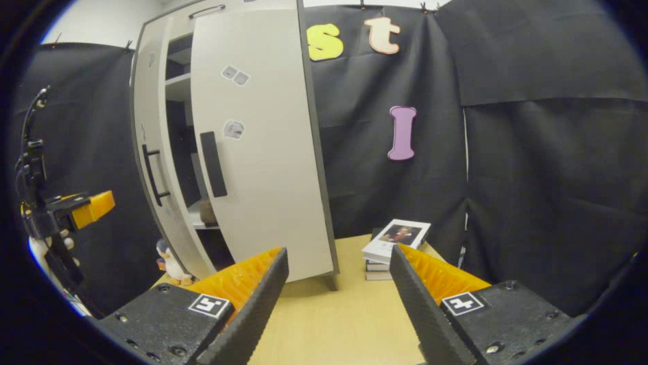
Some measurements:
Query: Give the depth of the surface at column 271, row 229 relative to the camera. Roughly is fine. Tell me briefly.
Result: 508 mm.
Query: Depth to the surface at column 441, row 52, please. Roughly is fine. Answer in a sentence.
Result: The surface at column 441, row 52 sits about 911 mm away.
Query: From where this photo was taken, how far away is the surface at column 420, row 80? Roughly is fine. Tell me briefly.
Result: Depth: 980 mm.
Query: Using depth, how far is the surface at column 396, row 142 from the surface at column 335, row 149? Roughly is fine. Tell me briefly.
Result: Best guess: 314 mm.
